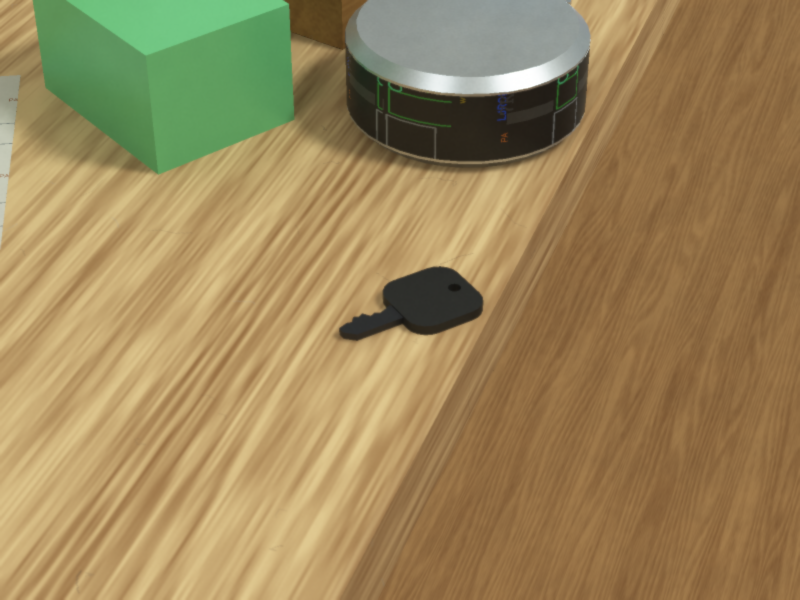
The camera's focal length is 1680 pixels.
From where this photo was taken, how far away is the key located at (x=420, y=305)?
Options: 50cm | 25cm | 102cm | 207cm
50cm
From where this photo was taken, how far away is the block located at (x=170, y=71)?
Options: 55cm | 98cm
55cm
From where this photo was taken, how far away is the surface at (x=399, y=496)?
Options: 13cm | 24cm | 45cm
45cm
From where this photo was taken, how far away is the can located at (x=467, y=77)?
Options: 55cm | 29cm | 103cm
55cm
